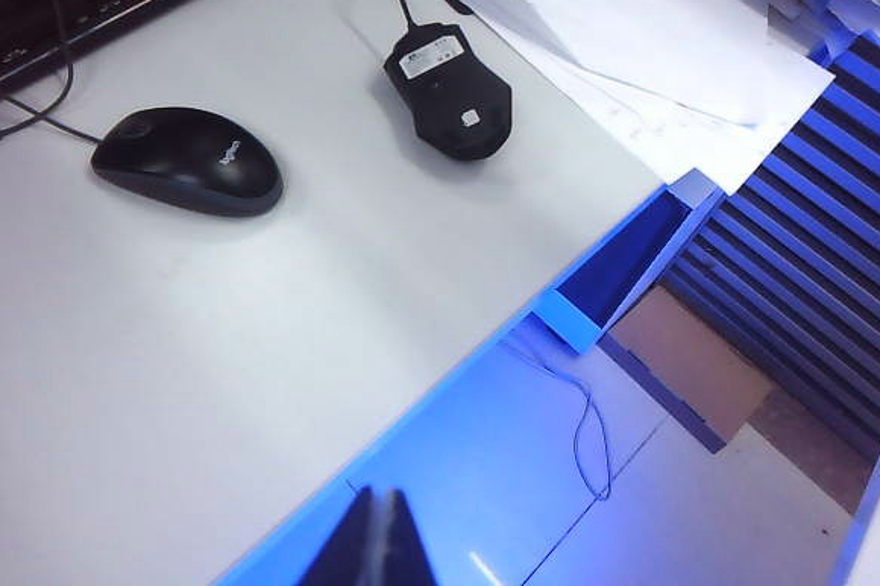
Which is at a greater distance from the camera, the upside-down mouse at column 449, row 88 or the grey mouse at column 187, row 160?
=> the upside-down mouse
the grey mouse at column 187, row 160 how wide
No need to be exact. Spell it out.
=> six centimetres
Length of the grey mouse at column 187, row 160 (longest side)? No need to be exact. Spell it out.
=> eleven centimetres
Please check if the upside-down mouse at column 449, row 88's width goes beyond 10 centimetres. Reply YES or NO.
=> NO
